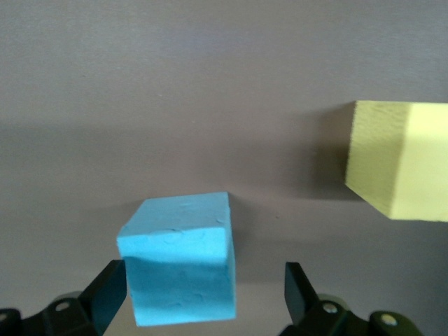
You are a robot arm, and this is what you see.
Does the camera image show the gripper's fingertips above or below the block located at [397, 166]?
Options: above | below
below
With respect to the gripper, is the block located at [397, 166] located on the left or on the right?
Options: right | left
right
